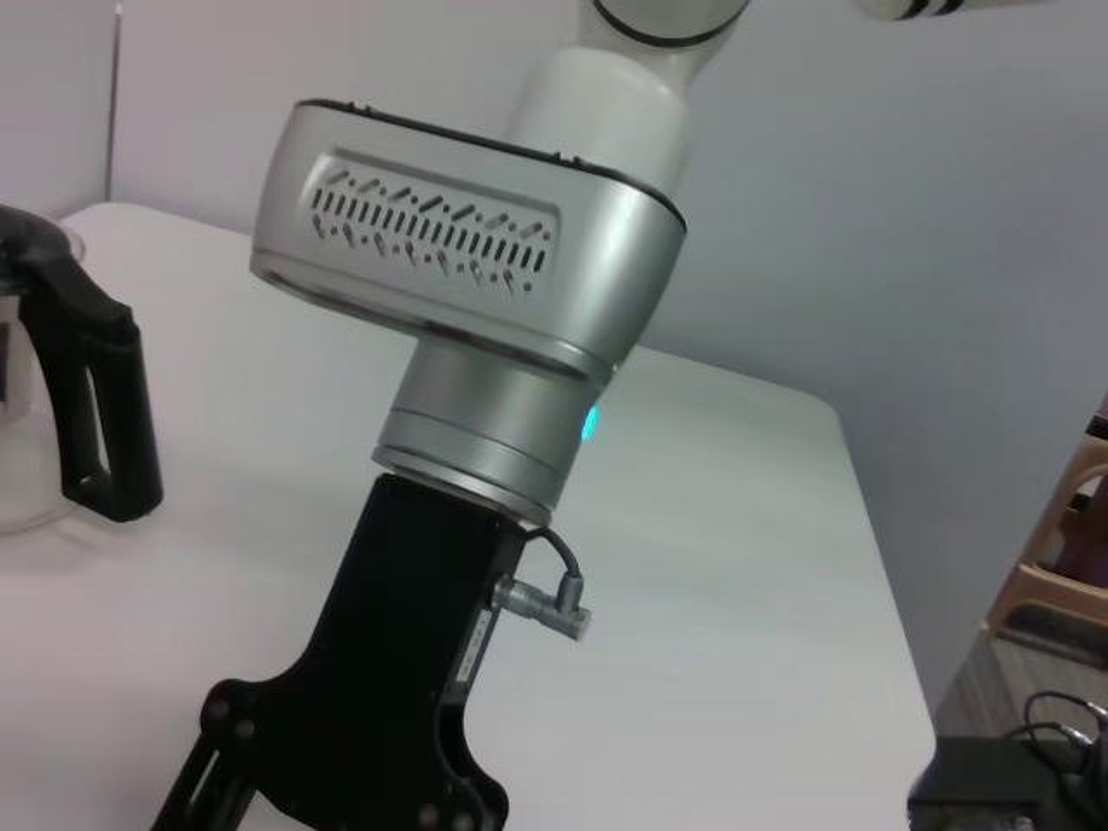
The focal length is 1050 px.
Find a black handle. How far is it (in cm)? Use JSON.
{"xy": [87, 338], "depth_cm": 41.1}
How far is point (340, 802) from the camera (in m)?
0.275
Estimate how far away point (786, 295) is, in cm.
84.5
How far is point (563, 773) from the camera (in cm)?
40.8
